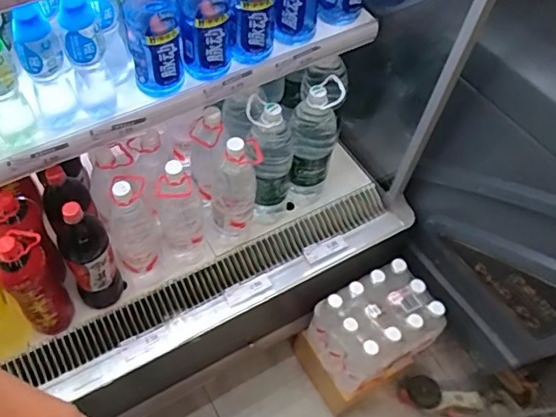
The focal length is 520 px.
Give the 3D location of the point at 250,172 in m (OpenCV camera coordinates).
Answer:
(-0.059, -0.074, 1.051)

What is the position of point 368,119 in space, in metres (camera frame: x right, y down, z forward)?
(0.225, -0.234, 1.385)

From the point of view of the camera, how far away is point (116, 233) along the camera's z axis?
3.446 ft

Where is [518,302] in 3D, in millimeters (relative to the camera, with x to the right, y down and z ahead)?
(469, 182, 1142)

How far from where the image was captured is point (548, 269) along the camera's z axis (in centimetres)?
106.3

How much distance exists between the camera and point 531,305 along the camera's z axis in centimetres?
111.3

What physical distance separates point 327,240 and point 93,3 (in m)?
0.744

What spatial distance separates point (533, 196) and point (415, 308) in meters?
0.356

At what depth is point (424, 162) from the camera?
1.194 meters

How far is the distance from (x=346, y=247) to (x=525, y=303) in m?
0.358

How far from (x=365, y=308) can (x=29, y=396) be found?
902mm

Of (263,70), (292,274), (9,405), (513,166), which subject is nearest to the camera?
(9,405)

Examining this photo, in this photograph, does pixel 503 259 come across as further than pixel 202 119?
Yes

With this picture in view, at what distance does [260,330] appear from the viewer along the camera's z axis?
4.410ft

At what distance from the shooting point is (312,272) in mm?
1207

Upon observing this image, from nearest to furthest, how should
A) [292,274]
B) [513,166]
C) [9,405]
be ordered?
[9,405] → [513,166] → [292,274]

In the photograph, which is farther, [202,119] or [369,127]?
[369,127]

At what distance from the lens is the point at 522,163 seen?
1.054m

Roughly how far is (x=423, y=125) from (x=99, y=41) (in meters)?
0.661

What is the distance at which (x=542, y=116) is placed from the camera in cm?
97.3

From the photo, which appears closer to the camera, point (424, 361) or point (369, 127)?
point (369, 127)

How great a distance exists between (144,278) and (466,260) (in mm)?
699

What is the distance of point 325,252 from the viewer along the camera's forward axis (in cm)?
122.0
